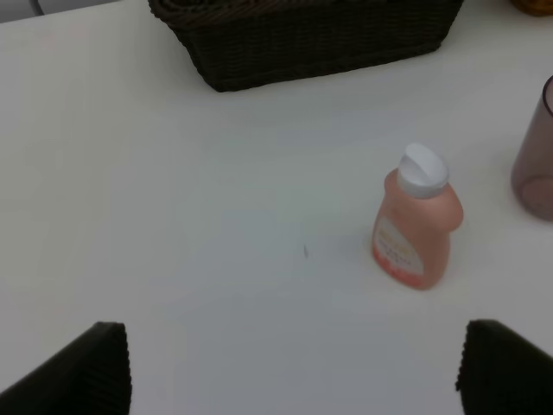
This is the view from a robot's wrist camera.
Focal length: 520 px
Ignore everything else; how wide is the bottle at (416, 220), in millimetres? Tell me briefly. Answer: The bottle at (416, 220) measures 48 millimetres across.
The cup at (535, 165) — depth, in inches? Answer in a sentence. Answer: From the lens, the cup at (535, 165) is about 14.4 inches away.
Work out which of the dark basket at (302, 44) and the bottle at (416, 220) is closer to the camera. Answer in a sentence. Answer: The dark basket at (302, 44) and the bottle at (416, 220) differ in depth, and the closer of them is the bottle.
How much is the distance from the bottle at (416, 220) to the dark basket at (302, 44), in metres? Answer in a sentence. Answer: The distance from the bottle at (416, 220) to the dark basket at (302, 44) is 0.221 metres.
